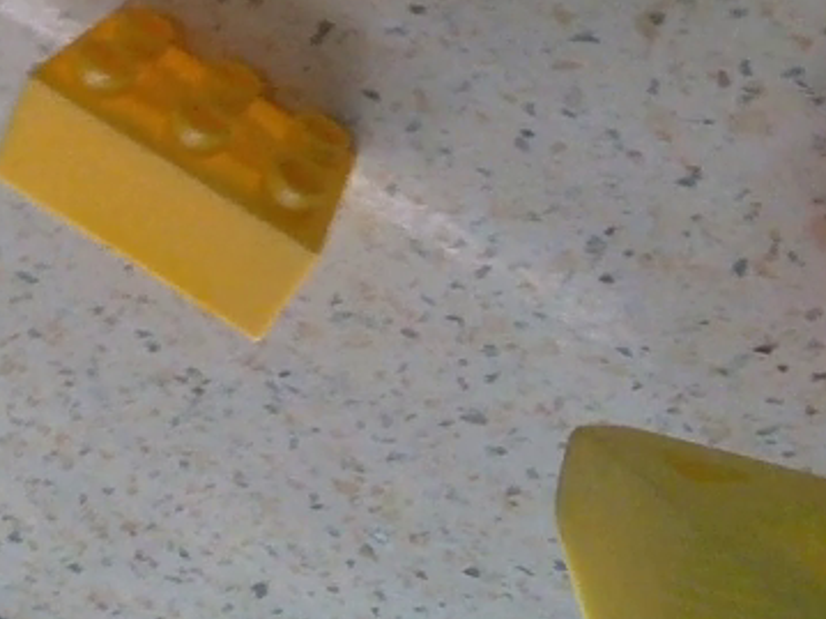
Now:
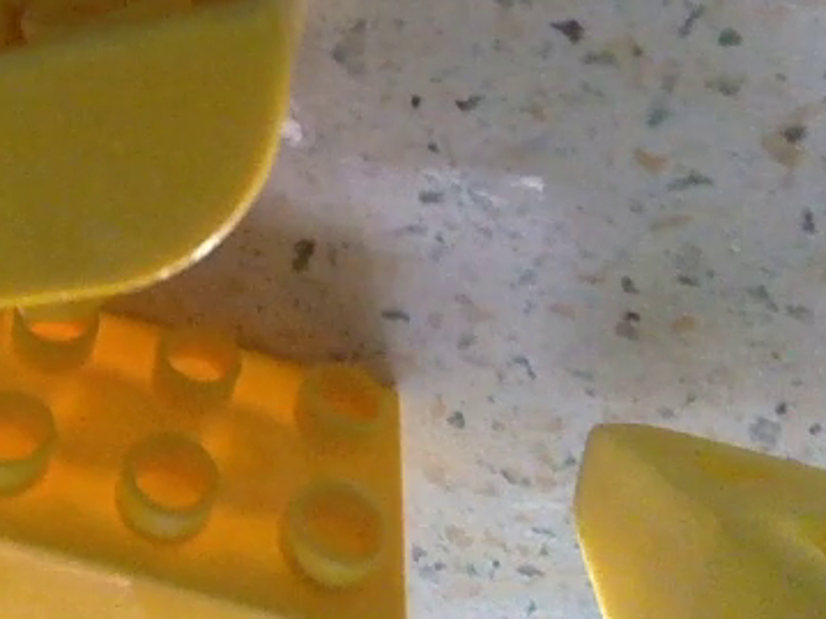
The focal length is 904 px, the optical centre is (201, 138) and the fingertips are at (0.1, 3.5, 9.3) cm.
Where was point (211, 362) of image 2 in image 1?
[239, 89]
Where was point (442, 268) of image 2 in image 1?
[411, 65]
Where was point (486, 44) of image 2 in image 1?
out of view
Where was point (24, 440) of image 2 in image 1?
[115, 75]
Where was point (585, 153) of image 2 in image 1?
[523, 0]
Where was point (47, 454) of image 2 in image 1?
[127, 90]
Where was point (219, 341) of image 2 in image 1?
[248, 80]
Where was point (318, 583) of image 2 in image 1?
[278, 204]
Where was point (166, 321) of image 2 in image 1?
[213, 62]
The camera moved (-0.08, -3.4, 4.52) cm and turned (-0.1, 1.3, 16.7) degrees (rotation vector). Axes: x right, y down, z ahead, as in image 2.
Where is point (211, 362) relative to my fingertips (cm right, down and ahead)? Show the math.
Same point in image 1: (239, 89)
Lens distortion: small
With the camera's turn undone = (239, 89) rotated by (0.1, -1.3, -16.7) degrees = (203, 82)
Parallax in y = 82 - 362 = -280 px
Pixels from centre = 82 - 138 = -56 px
Depth = (focal length · move down - pixels from centre · move ahead) / parallax = (904 · (-3.4) - (-56) · 4.52) / (-280) = (-3073.6 - (-253.12)) / (-280) = -2820.48 / (-280) = 10.1 cm
Right of the camera = (x - centre x) · depth / focal length = (211 - 201) · 10.1 / 904 = 0.1 cm
Down from the camera = (y - centre y) · depth / focal length = (362 - 138) · 10.1 / 904 = 2.5 cm
From the fingertips = (right, down, depth) - fingertips = (0.1, 2.5, 10.1) - (0.1, 3.5, 9.3) = (0.0, -1.0, 0.8) cm
Would the fingertips close on that exact spot? maybe
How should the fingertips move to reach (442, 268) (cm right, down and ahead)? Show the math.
Same point in image 1: (411, 65)
Lens distortion: small
With the camera's turn undone = (411, 65) rotated by (0.1, -1.3, -16.7) degrees = (360, 10)
Parallax in y = 10 - 268 = -258 px
Pixels from centre = 10 - 138 = -128 px
Depth = (focal length · move down - pixels from centre · move ahead) / parallax = (904 · (-3.4) - (-128) · 4.52) / (-258) = (-3073.6 - (-578.56)) / (-258) = -2495.04 / (-258) = 9.7 cm
Right of the camera = (x - centre x) · depth / focal length = (442 - 201) · 9.7 / 904 = 2.6 cm
Down from the camera = (y - centre y) · depth / focal length = (268 - 138) · 9.7 / 904 = 1.4 cm
From the fingertips = (right, down, depth) - fingertips = (2.6, 1.4, 9.7) - (0.1, 3.5, 9.3) = (2.5, -2.1, 0.4) cm
Would the fingertips close on that exact spot? maybe
